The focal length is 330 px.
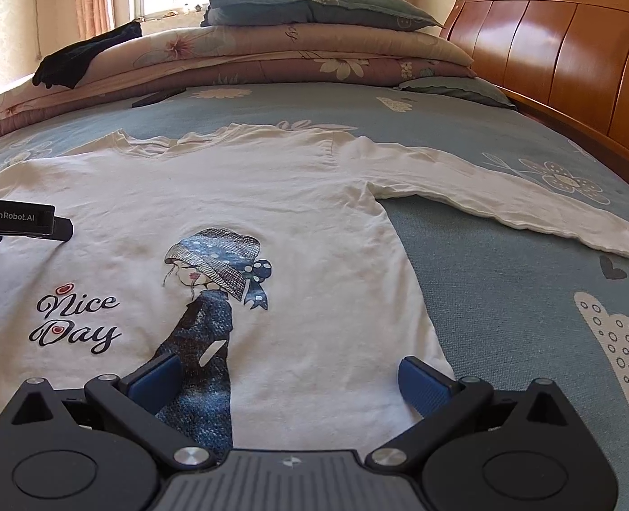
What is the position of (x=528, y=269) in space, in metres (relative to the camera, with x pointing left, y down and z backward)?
(-0.161, 0.007, -0.215)

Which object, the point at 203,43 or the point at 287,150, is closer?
the point at 287,150

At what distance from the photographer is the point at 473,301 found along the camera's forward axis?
0.613 ft

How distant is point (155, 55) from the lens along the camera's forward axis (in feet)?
2.54

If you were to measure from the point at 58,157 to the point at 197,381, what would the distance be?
426 mm

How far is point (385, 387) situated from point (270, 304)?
0.07 metres

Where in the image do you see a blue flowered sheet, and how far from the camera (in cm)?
(504, 310), 18.2 cm

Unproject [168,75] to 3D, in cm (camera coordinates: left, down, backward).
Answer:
(41.4, -54.1, -81.9)

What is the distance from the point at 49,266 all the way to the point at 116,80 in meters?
0.90

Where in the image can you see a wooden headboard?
(573, 54)

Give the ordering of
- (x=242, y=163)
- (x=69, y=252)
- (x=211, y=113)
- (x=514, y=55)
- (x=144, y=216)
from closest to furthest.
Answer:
(x=69, y=252) < (x=144, y=216) < (x=242, y=163) < (x=211, y=113) < (x=514, y=55)

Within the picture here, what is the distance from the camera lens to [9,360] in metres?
0.13

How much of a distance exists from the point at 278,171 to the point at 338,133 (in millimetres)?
132

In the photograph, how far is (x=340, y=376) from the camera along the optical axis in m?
0.14

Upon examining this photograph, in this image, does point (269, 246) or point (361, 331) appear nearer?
point (361, 331)

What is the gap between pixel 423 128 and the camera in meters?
0.50

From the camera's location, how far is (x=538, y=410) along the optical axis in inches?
2.75

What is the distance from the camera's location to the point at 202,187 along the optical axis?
29.1 cm

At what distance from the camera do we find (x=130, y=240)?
22.1 cm
